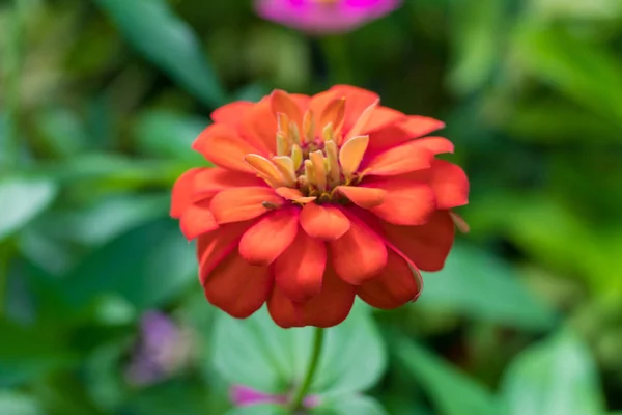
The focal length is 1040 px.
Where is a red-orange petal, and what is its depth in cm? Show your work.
Location: (315, 306)
Opposite edges: (271, 314), (354, 295)
Size in the image = sqrt((354 - 271)^2 + (314 - 295)^2) = 85 px
Actual size: about 1.6 cm
Depth = focal length * actual size / size in the image = 1040 * 1.6 / 85 = 19.6 cm
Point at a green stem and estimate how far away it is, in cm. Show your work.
Location: (309, 374)
Opposite edges: (293, 414), (323, 329)
Size in the image = sqrt((323 - 293)^2 + (414 - 329)^2) = 90 px
Actual size: about 2.0 cm
Depth = focal length * actual size / size in the image = 1040 * 2.0 / 90 = 23.1 cm
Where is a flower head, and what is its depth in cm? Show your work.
Location: (318, 205)
Opposite edges: (173, 216), (468, 187)
Size in the image = sqrt((468 - 173)^2 + (216 - 187)^2) = 296 px
Actual size: about 5.7 cm
Depth = focal length * actual size / size in the image = 1040 * 5.7 / 296 = 20.0 cm
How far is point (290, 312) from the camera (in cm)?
19.4
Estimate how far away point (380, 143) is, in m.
0.21
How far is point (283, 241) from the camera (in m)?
0.19
